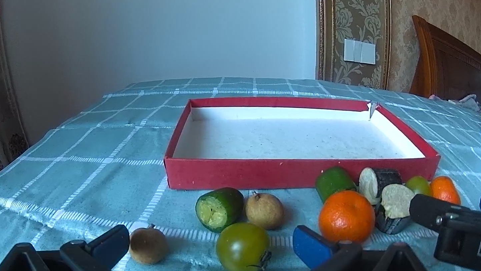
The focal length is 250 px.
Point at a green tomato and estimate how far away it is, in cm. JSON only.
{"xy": [243, 254], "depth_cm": 13.7}
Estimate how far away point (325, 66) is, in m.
0.806
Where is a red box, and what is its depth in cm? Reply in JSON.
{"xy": [304, 136], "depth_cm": 32.0}
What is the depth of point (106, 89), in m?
0.847
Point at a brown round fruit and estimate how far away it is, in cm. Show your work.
Pixel: (149, 246)
Endpoints: (142, 227), (152, 264)
Size in the image = √((152 − 142)² + (264 − 227)²) = 38 px
True size ≈ 2.5 cm
Distance from the camera = focal length × true size ÷ size in the image = 250 × 2.5 ÷ 38 = 16.4 cm
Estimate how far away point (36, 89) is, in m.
0.787
